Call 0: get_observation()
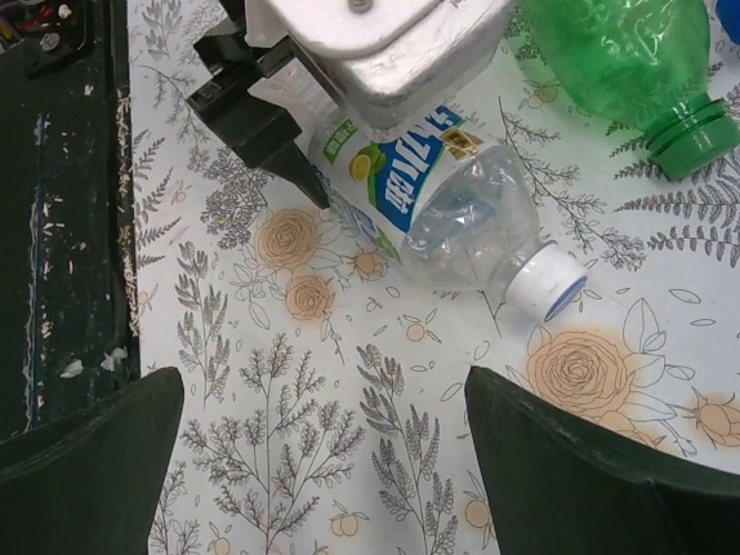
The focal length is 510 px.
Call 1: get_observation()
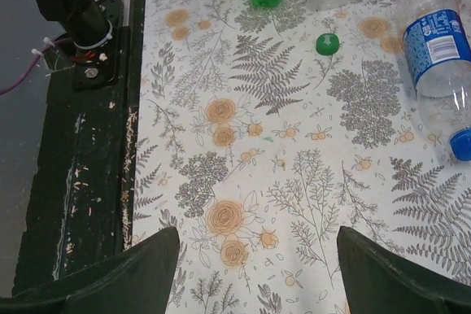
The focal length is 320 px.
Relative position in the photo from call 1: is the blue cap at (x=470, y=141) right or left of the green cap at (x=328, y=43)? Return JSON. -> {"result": "right"}
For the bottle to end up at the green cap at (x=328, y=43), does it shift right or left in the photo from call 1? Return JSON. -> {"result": "left"}
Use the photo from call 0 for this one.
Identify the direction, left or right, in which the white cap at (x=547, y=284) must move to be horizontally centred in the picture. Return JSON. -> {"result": "left"}
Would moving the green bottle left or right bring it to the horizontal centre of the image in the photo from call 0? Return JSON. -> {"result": "left"}
